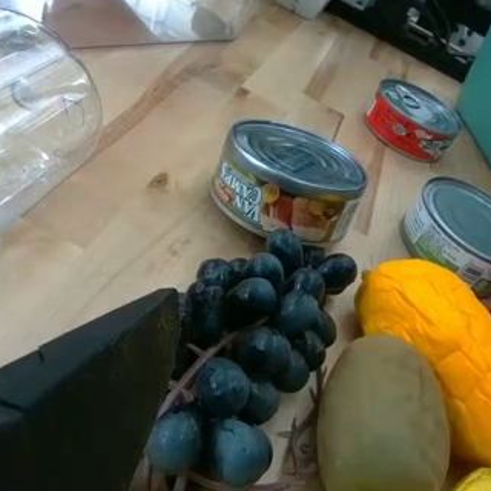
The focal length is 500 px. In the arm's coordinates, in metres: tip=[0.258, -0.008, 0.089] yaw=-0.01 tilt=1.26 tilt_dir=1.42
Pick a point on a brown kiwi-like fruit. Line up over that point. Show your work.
Brown kiwi-like fruit: pixel (385, 408)
Going straight down, the gripper lands at: (249, 446)
Error right in the image ≈ 0.047 m
Error up in the image ≈ 0.020 m
Image right, in the arm's axes = (cos(yaw), sin(yaw)) = (cos(-0.01), sin(-0.01)) = (1.000, -0.010)
Image up, in the arm's axes = (-sin(yaw), cos(yaw)) = (0.010, 1.000)
Move = error right * image right + error up * image up = 0.047 * (1.000, -0.010) + 0.020 * (0.010, 1.000) = (0.047, 0.020) m
Goal = tip + move = (0.258, -0.008) + (0.047, 0.020) = (0.305, 0.012) m
Distance to move = sqrt(0.047^2 + 0.020^2) = 0.051 m
Lined up before the move (within 0.02 m)? 0.051 >= 0.02, so no
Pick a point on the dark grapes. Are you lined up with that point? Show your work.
Dark grapes: pixel (252, 341)
Going straight down, the gripper lands at: (249, 446)
Error right in the image ≈ -0.002 m
Error up in the image ≈ 0.038 m
Image right, in the arm's axes = (cos(yaw), sin(yaw)) = (cos(-0.01), sin(-0.01)) = (1.000, -0.010)
Image up, in the arm's axes = (-sin(yaw), cos(yaw)) = (0.010, 1.000)
Move = error right * image right + error up * image up = -0.002 * (1.000, -0.010) + 0.038 * (0.010, 1.000) = (-0.002, 0.038) m
Goal = tip + move = (0.258, -0.008) + (-0.002, 0.038) = (0.256, 0.030) m
Distance to move = sqrt((-0.002)^2 + 0.038^2) = 0.038 m
Lined up (within 0.02 m)? 0.038 >= 0.02, so no
